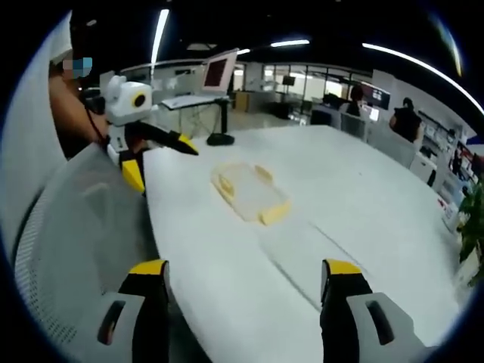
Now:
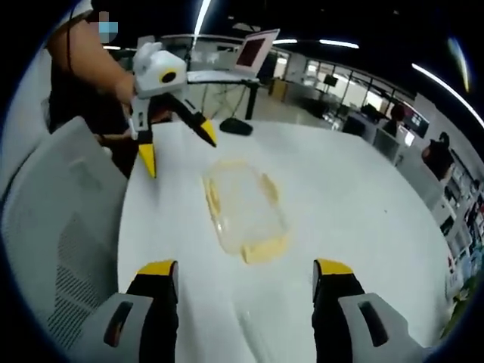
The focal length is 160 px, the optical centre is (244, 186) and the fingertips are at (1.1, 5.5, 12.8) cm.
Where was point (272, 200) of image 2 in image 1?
[268, 180]
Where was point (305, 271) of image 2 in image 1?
[309, 223]
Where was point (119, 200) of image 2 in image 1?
[139, 215]
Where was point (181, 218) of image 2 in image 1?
[203, 208]
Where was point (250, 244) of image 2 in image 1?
[264, 212]
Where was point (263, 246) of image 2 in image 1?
[272, 211]
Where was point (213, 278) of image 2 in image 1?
[243, 240]
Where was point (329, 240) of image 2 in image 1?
[320, 201]
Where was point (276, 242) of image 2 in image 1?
[280, 206]
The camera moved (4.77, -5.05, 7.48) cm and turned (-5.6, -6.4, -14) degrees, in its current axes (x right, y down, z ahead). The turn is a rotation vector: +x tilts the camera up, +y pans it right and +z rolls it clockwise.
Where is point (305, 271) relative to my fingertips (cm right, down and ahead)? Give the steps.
Match in image 1: (309, 223)
Lens distortion: too large to triangulate
Estimated depth ≈ 19.1 cm
Right of the camera ≈ 8.6 cm
Down from the camera ≈ 12.1 cm
From the fingertips = (right, down, depth) - fingertips = (8.6, 12.1, 19.1) - (1.1, 5.5, 12.8) = (7.5, 6.6, 6.3) cm
Would closing now pinch that exact spot? no
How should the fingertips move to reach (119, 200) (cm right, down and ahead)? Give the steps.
Match in image 1: (139, 215)
Lens distortion: too large to triangulate
Estimated depth ≈ 22.2 cm
Right of the camera ≈ -22.4 cm
Down from the camera ≈ 2.5 cm
From the fingertips = (right, down, depth) - fingertips = (-22.4, 2.5, 22.2) - (1.1, 5.5, 12.8) = (-23.5, -3.0, 9.4) cm
Would closing now pinch that exact spot? no
